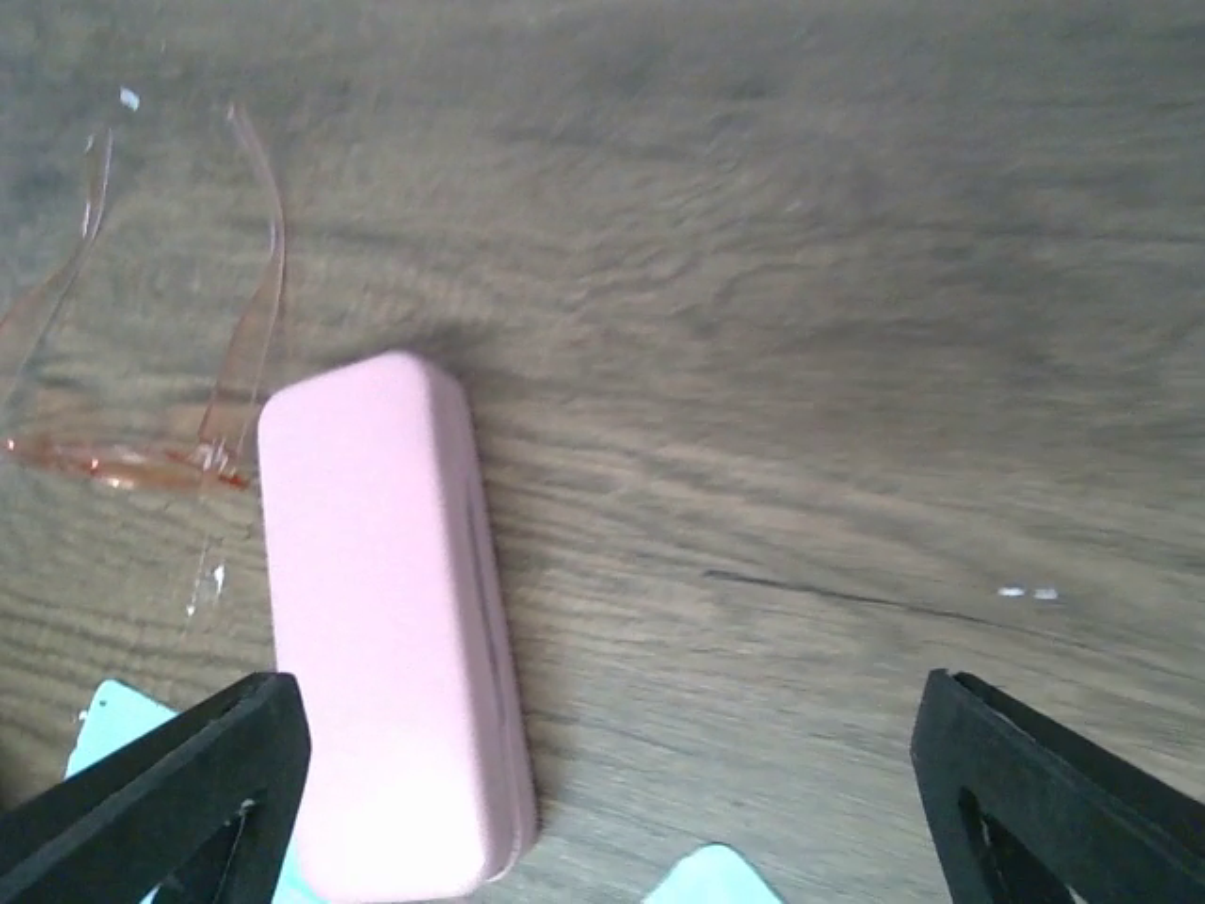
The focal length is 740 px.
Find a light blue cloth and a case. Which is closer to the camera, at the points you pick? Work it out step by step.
Light blue cloth: at (119, 716), depth ≈ 28.8 cm
Case: at (383, 573), depth ≈ 22.3 cm
Compare the depths: 22.3 < 28.8
Closer: case
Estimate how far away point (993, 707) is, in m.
0.08
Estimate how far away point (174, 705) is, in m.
0.28
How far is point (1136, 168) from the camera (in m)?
0.20
